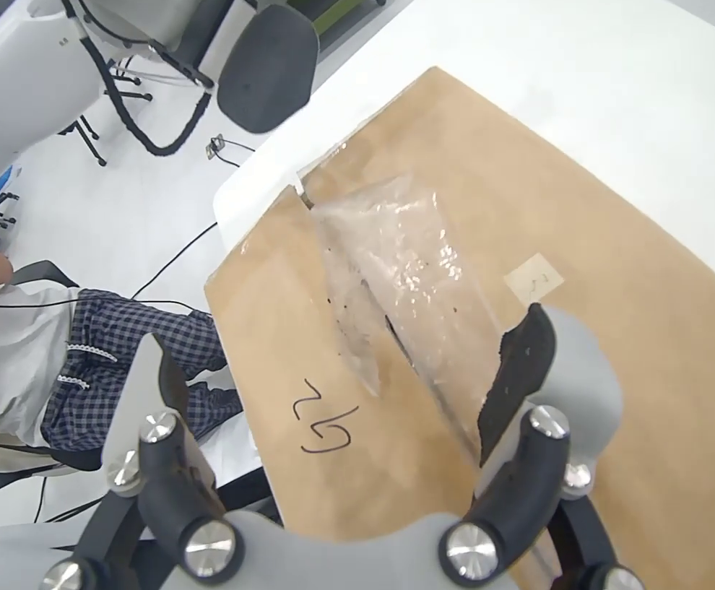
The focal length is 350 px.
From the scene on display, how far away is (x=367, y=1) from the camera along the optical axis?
1535 millimetres

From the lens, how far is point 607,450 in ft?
0.423

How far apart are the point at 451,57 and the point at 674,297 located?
418mm

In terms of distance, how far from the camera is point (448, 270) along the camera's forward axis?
18.3cm

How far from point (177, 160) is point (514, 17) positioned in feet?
6.339

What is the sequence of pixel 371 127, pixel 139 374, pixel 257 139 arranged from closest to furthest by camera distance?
pixel 139 374 < pixel 371 127 < pixel 257 139

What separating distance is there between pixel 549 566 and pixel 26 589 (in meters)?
0.407

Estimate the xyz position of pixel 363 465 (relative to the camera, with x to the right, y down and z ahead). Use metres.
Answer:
(0.001, 0.090, 0.176)

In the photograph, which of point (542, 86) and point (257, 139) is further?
point (257, 139)

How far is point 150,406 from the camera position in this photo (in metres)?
0.084

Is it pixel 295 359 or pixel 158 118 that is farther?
pixel 158 118

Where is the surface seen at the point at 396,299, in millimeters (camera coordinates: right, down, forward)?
(19, 3, 193)

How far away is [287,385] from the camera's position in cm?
21.6

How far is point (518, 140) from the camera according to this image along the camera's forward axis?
0.186 metres

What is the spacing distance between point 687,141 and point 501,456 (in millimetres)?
364

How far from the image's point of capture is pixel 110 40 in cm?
20.2

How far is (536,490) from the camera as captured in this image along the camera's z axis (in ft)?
0.200

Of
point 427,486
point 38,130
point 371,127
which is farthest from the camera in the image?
point 38,130

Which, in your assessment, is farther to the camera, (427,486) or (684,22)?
(684,22)

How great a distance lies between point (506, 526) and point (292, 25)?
0.693 ft

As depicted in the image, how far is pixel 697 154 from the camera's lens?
0.907 feet

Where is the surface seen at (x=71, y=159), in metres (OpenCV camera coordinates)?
(-2.274, -1.069, 2.630)

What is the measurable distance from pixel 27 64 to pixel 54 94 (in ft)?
0.093
